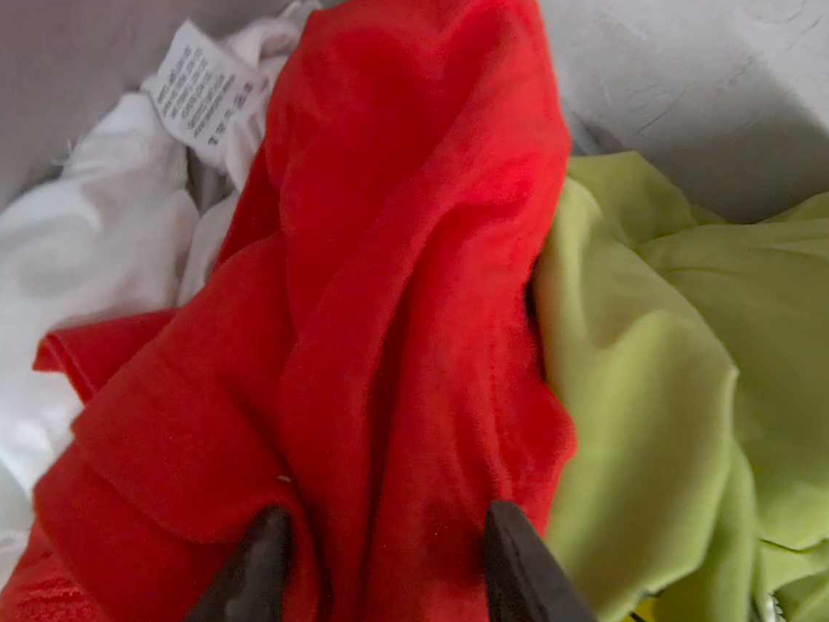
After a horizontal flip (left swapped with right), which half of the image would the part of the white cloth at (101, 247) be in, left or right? Right
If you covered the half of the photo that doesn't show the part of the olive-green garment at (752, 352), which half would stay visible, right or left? Right
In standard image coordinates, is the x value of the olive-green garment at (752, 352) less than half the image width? No
